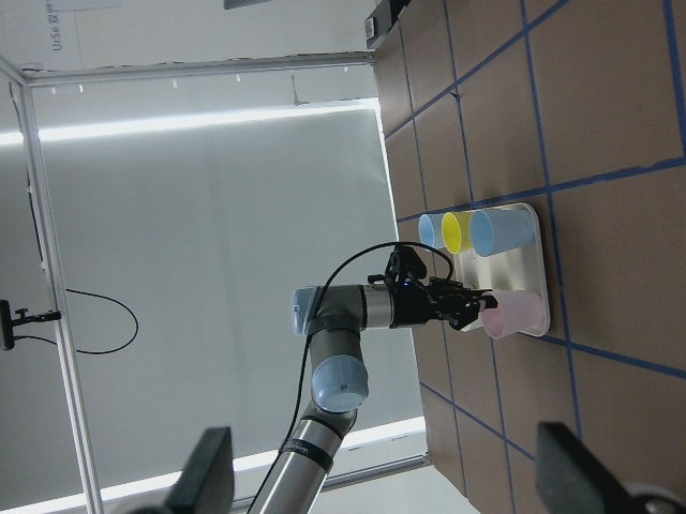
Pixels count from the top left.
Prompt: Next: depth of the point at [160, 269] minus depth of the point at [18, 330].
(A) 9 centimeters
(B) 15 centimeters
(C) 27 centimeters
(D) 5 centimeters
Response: C

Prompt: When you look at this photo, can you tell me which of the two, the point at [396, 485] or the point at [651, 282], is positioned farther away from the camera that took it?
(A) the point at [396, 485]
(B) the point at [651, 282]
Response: A

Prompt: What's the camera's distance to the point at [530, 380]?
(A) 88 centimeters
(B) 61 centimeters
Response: A

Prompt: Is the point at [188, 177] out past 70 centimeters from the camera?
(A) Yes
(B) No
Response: A

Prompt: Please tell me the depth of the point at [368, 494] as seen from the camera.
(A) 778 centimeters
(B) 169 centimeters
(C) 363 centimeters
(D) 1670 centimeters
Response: B

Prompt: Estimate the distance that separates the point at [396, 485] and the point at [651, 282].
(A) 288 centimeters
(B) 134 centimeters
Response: B

